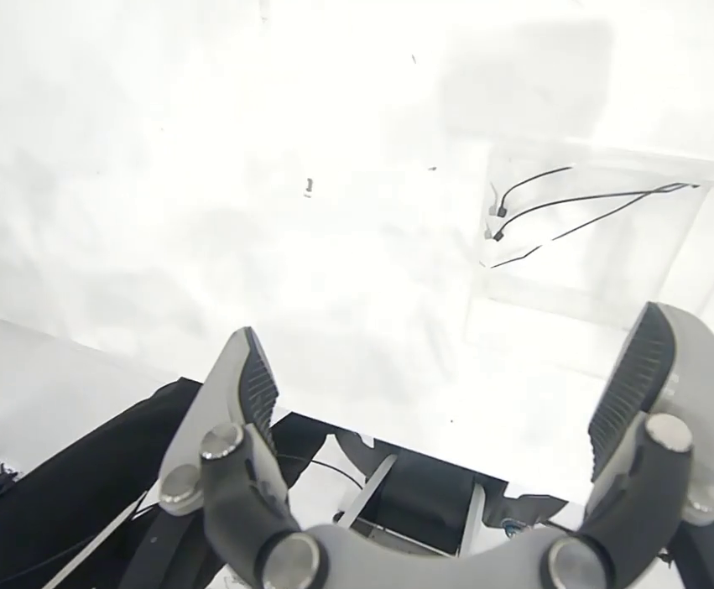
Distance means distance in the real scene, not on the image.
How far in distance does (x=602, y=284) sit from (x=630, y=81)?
0.294ft

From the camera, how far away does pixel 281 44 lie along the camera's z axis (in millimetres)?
195

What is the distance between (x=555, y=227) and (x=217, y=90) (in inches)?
7.63

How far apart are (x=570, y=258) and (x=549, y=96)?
0.246 ft

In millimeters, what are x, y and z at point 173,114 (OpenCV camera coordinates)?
(-101, -104, 249)

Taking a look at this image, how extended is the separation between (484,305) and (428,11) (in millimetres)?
142

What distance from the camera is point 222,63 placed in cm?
21.6

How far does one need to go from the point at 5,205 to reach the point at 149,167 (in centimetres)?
18.1

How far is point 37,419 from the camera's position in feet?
9.056

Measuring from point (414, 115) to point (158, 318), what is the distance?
292 mm

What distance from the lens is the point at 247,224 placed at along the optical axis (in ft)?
0.869

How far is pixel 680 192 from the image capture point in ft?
0.441

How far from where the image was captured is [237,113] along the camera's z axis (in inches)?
8.94

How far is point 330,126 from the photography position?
0.202 metres

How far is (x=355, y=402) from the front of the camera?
12.05 inches

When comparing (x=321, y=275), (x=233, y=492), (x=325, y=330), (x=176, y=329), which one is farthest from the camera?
(x=176, y=329)

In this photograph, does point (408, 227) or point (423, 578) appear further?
point (408, 227)

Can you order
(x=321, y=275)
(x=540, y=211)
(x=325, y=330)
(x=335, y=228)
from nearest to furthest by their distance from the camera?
(x=540, y=211) → (x=335, y=228) → (x=321, y=275) → (x=325, y=330)

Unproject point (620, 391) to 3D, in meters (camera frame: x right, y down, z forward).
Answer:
(0.065, 0.024, 0.079)

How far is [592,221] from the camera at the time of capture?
0.157 m

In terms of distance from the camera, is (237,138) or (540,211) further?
(237,138)

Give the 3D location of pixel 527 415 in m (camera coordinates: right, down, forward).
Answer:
(0.115, 0.082, 0.231)

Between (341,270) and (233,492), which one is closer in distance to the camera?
(233,492)
